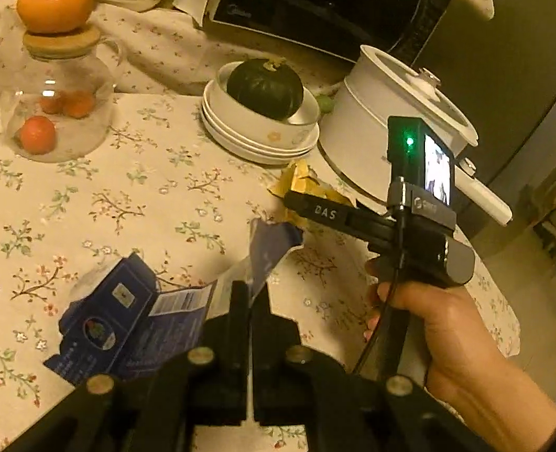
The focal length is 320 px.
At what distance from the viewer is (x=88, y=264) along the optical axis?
0.23 meters

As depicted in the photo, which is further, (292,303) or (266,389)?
(292,303)

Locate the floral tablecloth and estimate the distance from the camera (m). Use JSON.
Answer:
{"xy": [53, 207], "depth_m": 0.244}

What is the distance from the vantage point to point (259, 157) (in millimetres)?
397

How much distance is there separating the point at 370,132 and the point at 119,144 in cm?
32.6

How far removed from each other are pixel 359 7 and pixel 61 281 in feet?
1.84

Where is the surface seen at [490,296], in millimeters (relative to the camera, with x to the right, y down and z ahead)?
(391, 130, 486)

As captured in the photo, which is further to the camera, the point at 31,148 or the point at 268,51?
the point at 268,51

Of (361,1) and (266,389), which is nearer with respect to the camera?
(266,389)

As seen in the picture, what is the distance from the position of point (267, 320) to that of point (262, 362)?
2.1 cm

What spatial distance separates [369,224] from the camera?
20.8 cm

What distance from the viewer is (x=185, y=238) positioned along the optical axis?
0.971 ft

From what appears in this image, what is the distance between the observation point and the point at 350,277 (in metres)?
0.36

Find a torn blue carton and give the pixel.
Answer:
(137, 327)

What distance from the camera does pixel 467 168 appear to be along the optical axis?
495 millimetres

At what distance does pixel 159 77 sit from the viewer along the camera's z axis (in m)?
0.45

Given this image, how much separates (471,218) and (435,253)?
619 mm

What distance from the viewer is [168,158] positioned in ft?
1.17

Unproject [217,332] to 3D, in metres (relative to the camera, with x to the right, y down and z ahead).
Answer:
(-0.019, 0.034, 0.098)
